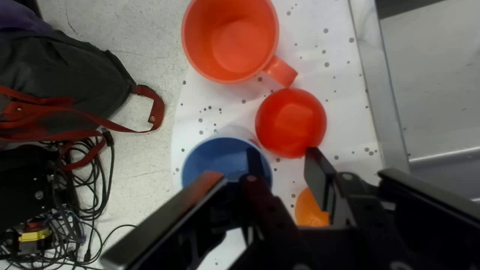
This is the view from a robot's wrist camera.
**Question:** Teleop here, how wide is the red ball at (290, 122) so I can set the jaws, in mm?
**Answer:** A grasp on the red ball at (290, 122) requires a jaw opening of about 45 mm.

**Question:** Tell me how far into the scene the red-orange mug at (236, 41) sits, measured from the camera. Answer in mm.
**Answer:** From the viewpoint of this photo, the red-orange mug at (236, 41) is 194 mm away.

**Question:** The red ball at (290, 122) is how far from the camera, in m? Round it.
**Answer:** The z-distance from the camera to the red ball at (290, 122) is 0.17 m.

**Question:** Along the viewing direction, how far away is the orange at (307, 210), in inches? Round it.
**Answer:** The orange at (307, 210) appears at a camera distance of 7 in.

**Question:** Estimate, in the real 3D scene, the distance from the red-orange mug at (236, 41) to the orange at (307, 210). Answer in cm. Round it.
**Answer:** The direct distance between the red-orange mug at (236, 41) and the orange at (307, 210) works out to 12 cm.

